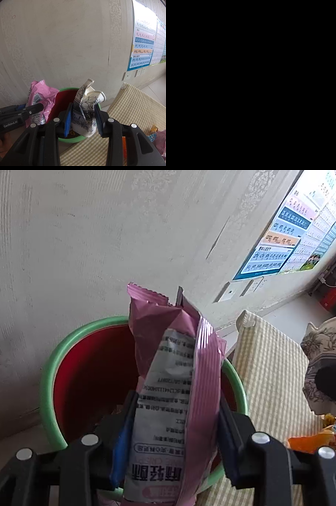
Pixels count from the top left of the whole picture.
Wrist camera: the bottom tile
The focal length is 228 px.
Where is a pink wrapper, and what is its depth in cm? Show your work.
Pixel: (178, 388)
Endpoints: (135, 412), (217, 419)
Size in the image = sqrt((217 - 135)^2 + (419 - 412)^2) = 82 px
True size ≈ 3.7 cm
Distance from the camera = focal length * true size / size in the image = 228 * 3.7 / 82 = 10.3 cm
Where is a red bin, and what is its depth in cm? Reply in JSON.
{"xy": [89, 373], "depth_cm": 34.1}
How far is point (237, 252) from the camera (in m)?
0.56
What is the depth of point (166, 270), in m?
0.44
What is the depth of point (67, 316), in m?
0.36
